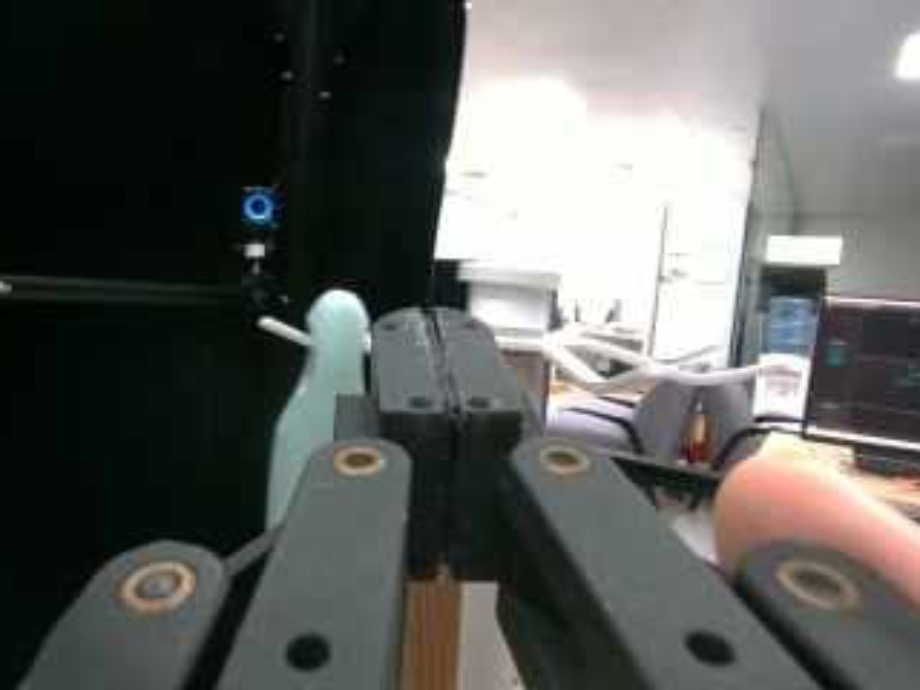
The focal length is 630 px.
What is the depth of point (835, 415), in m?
1.472
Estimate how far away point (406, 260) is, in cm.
136.3
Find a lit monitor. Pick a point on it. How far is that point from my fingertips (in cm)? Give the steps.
Where the fingertips would meet: pixel (438, 381), depth ≈ 11.2 cm
Lit monitor: pixel (909, 380), depth ≈ 140.6 cm
Ahead = object depth − fingertip depth = 140.6 − 11.2 = 129.4 cm
Right of the fingertips ≈ 117.2 cm
Down from the fingertips ≈ 7.6 cm
Total distance = √(ahead² + right² + down²) = √(129.4² + 117.2² + 7.6²) = 174.8 cm
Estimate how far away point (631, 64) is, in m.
3.708
